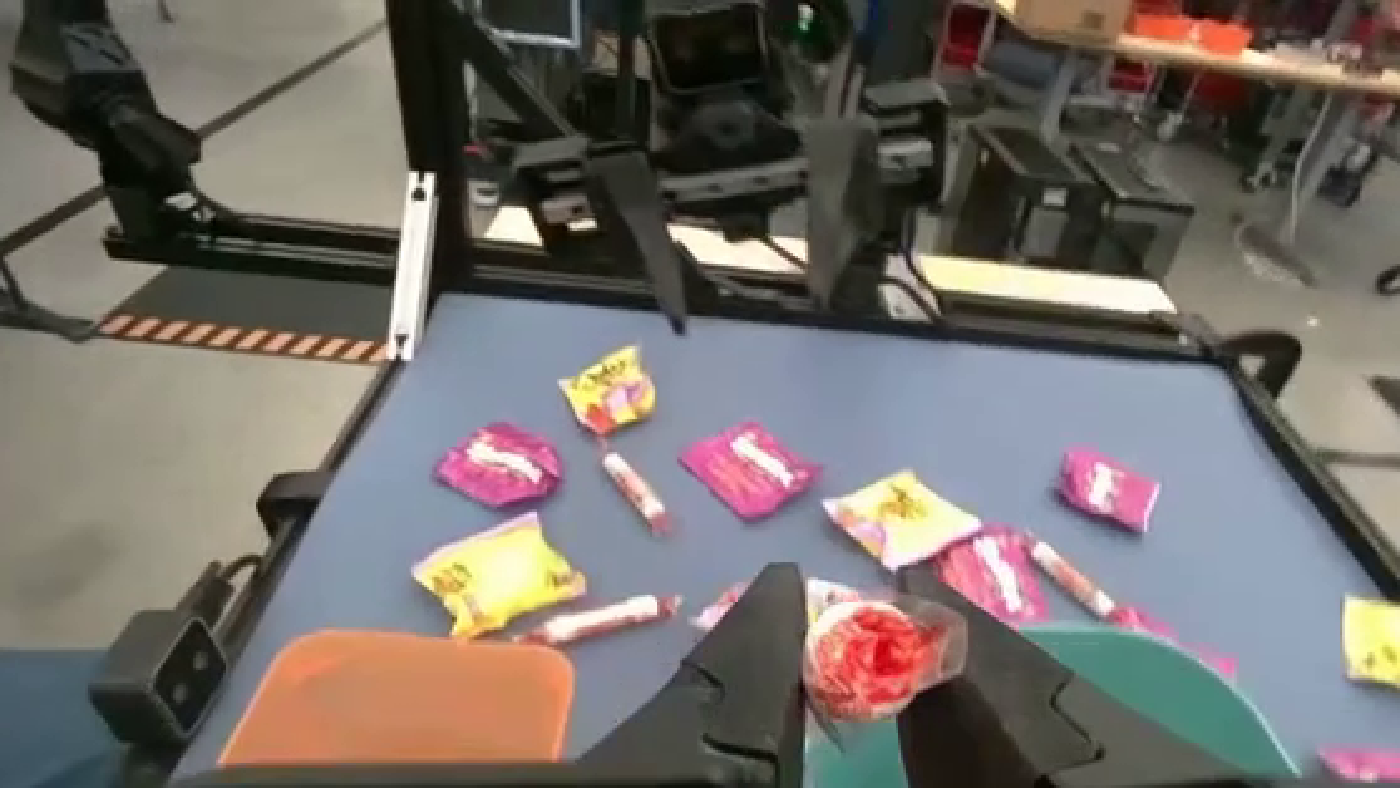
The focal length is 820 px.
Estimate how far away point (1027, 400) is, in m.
0.697
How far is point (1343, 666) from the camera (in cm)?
51.8
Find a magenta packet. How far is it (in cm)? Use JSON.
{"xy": [503, 465], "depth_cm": 54.1}
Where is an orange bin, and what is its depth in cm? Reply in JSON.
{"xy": [372, 698], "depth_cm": 37.5}
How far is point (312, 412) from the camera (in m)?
1.756
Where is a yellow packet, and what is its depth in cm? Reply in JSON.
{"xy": [495, 575], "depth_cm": 45.3}
